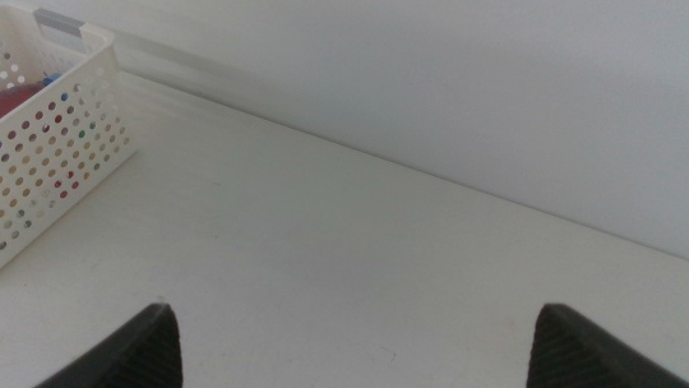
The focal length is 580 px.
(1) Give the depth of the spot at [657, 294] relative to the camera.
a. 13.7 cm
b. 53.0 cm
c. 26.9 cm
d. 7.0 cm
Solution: b. 53.0 cm
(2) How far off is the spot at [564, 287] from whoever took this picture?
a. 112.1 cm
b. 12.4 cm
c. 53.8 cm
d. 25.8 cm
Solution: c. 53.8 cm
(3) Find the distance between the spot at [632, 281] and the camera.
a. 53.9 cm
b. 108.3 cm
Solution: a. 53.9 cm
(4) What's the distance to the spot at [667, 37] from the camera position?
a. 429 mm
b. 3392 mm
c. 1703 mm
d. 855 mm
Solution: a. 429 mm
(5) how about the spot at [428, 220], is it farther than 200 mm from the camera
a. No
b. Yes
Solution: b. Yes
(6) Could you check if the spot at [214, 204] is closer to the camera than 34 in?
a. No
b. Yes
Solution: b. Yes
